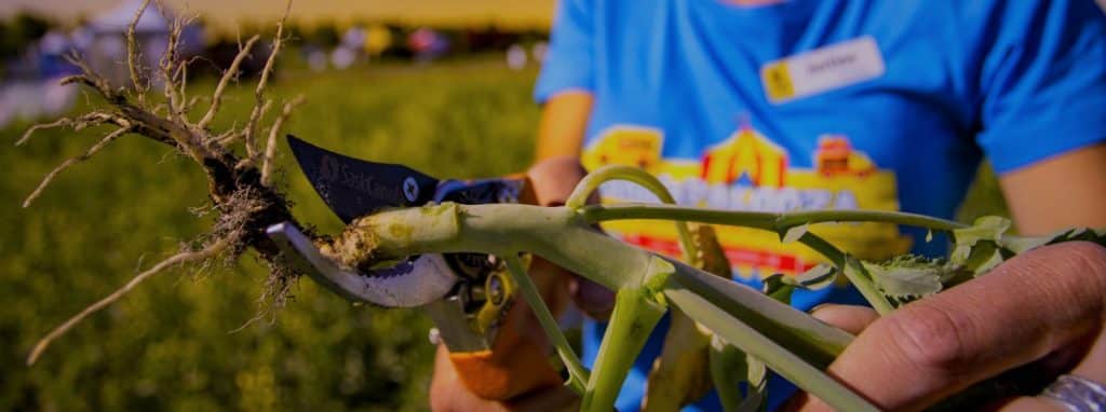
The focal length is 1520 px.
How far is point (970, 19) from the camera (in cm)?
81.5
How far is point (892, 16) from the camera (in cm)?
84.7
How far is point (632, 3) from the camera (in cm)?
94.7
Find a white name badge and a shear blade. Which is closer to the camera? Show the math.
White name badge: pixel (822, 70), depth: about 85.4 cm
Shear blade: pixel (372, 284), depth: about 59.0 cm
Depths: 59.0 < 85.4
Closer: shear blade
